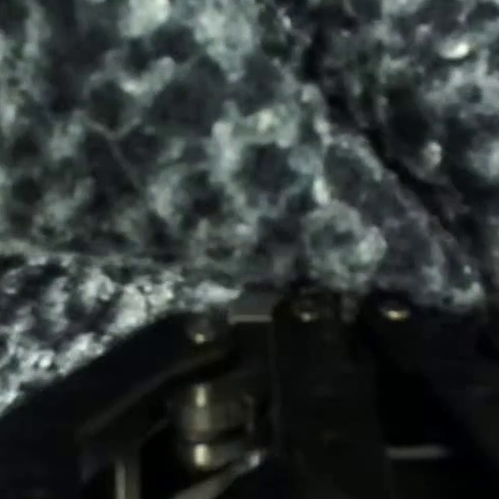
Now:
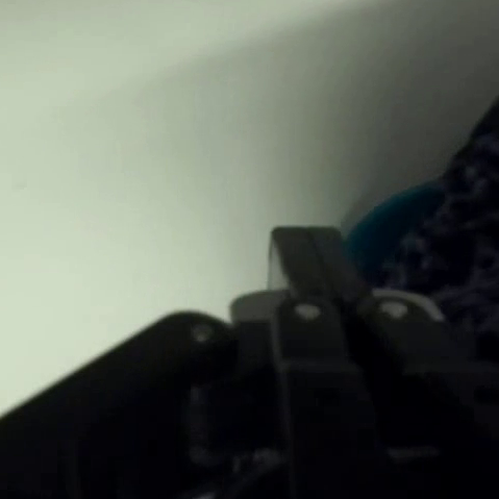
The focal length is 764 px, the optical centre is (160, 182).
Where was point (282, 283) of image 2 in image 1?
on the gripper
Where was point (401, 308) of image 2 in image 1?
on the gripper
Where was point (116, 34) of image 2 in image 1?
out of view
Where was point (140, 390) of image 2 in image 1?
on the gripper
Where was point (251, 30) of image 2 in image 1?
out of view
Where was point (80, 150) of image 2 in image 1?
out of view
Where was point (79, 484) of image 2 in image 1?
on the gripper
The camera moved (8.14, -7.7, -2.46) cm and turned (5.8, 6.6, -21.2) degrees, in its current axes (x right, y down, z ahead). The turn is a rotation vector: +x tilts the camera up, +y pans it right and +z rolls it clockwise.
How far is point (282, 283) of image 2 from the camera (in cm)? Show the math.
In image 1: it moves with the camera, so can't triangulate
Depth ≈ 14.5 cm
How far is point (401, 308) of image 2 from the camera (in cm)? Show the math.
In image 1: it moves with the camera, so can't triangulate
Depth ≈ 12.8 cm
